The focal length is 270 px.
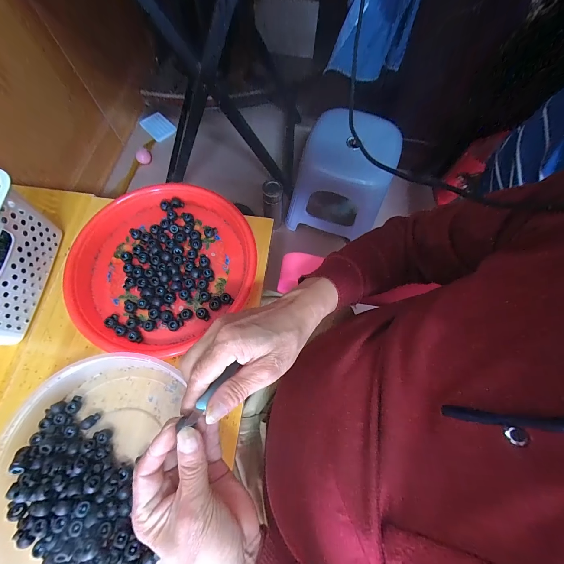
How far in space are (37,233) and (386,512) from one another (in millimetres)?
493

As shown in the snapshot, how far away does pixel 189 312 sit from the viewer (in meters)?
0.363

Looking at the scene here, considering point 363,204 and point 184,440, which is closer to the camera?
point 184,440

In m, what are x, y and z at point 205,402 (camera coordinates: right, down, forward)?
(-0.065, 0.103, 0.230)

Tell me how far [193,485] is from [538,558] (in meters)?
0.213

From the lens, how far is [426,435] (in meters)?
0.205

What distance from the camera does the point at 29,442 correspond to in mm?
307

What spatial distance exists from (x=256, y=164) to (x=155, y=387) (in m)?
0.975

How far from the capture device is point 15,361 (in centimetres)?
35.3

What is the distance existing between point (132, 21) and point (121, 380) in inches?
41.33

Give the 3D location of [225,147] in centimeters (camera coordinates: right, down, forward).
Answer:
(-22.5, -54.0, 108.2)

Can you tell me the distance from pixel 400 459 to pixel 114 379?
1.091 ft

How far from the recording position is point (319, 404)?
27.7cm

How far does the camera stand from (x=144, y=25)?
791 mm

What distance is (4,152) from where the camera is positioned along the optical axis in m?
0.727

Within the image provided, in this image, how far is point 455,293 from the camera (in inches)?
9.28

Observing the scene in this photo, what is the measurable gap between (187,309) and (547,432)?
13.82 inches

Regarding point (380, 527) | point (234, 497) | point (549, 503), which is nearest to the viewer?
point (549, 503)

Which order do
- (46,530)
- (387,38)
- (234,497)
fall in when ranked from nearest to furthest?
(234,497), (46,530), (387,38)

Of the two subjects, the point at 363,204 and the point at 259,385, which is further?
the point at 363,204

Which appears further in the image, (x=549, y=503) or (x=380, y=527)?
(x=380, y=527)

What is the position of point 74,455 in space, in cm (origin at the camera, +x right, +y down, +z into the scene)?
(-22.9, 19.2, 29.8)

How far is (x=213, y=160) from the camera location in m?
1.157
